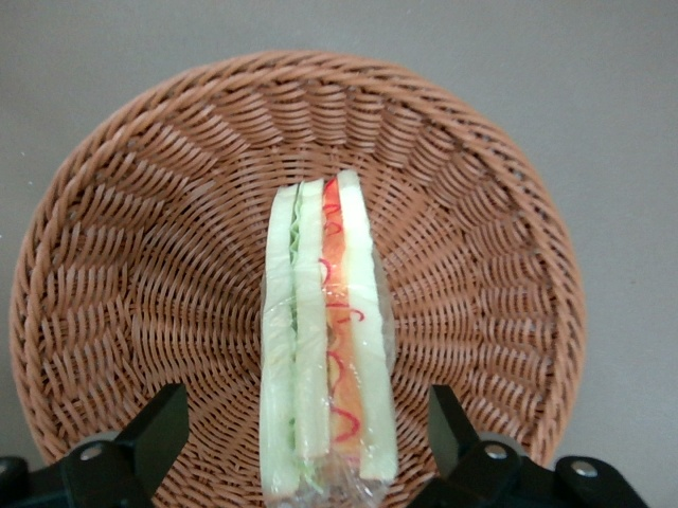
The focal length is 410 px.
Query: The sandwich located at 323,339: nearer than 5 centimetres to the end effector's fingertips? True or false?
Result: true
